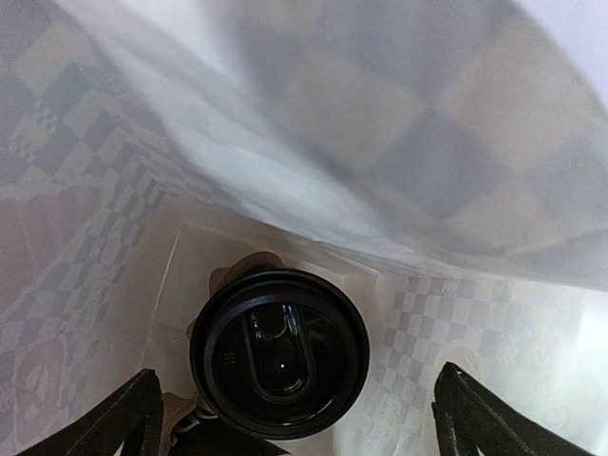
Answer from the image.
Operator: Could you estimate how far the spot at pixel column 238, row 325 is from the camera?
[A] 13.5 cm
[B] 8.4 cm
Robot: A
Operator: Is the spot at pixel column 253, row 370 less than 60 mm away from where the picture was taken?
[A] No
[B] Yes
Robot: A
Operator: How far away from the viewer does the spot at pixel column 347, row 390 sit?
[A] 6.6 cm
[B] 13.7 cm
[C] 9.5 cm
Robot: B
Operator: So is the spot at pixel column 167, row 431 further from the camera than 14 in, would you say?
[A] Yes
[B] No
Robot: B
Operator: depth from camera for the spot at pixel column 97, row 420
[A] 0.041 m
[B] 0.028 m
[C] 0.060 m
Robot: C
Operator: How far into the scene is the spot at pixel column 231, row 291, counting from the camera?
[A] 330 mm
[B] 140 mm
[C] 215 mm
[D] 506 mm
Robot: B
